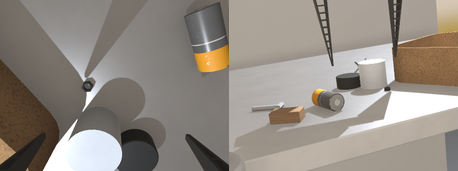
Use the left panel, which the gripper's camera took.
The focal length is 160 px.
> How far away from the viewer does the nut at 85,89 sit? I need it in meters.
0.159
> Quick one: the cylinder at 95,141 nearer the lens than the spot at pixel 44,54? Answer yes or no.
Yes.
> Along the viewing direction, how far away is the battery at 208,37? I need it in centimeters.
12.4
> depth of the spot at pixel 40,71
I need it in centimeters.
15.7
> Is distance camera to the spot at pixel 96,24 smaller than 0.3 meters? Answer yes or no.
Yes.
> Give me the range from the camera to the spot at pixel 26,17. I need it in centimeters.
14.2
